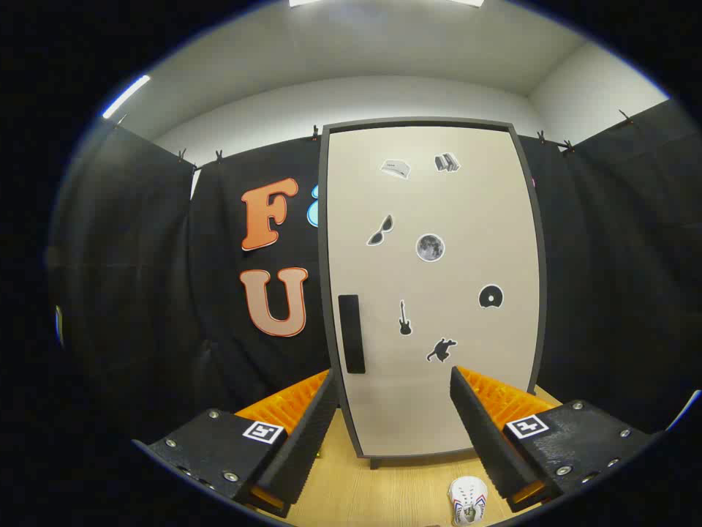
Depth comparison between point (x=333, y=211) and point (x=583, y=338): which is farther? point (x=583, y=338)
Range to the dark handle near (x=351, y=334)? approximately 13.5 inches
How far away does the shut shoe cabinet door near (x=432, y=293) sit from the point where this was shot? approximately 13.3 inches
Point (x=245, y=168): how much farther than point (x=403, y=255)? approximately 23.5 inches
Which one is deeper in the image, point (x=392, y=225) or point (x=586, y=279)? point (x=586, y=279)
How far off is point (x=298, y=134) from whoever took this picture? approximately 39.9 inches
